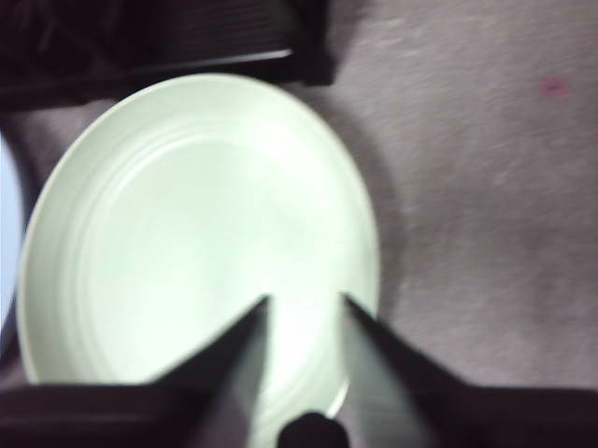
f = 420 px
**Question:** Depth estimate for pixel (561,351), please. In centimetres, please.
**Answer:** About 17.4 centimetres from the camera.

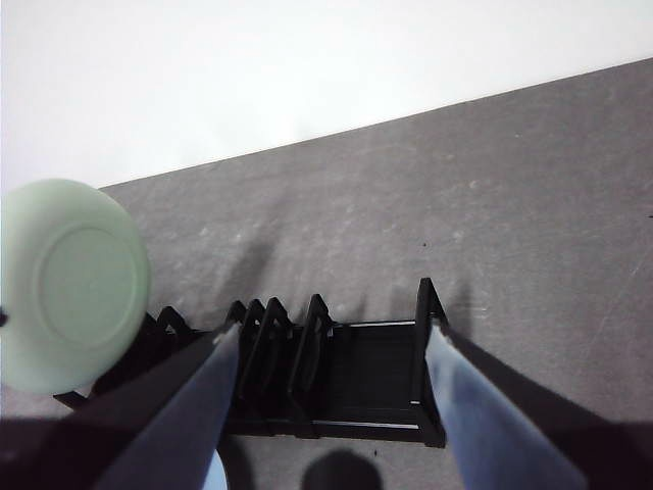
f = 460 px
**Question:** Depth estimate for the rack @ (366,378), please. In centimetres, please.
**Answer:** About 44.7 centimetres from the camera.

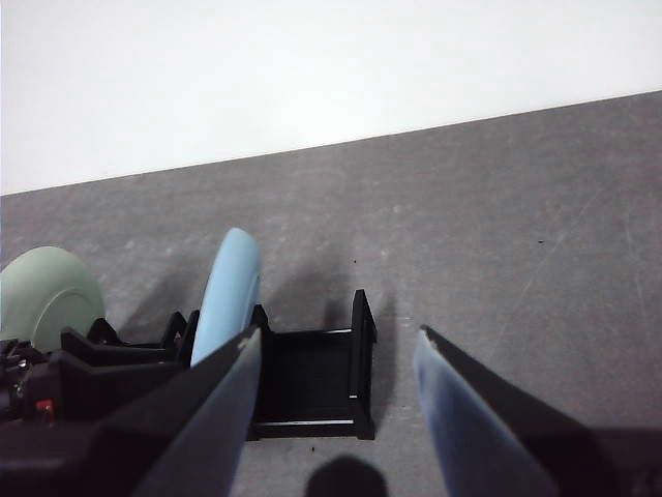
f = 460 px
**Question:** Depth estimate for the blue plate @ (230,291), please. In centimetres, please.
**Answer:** About 36.3 centimetres from the camera.

